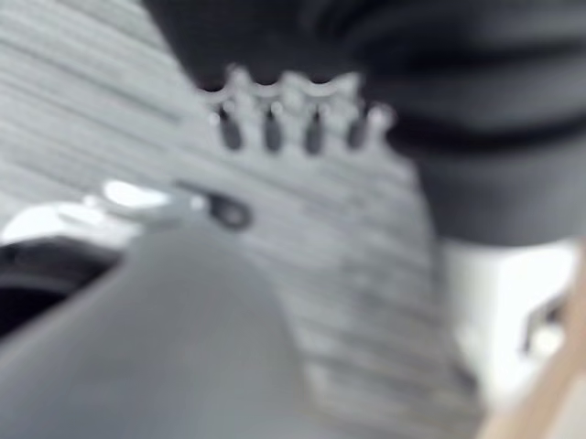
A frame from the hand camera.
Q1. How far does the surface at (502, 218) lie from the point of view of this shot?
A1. 105 millimetres.

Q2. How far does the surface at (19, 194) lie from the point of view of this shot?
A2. 508 millimetres.

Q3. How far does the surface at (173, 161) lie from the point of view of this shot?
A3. 514 millimetres.

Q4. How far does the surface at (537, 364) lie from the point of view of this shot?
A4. 201 millimetres.

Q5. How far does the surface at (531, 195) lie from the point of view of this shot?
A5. 93 millimetres.

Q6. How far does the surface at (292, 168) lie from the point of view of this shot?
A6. 544 millimetres.

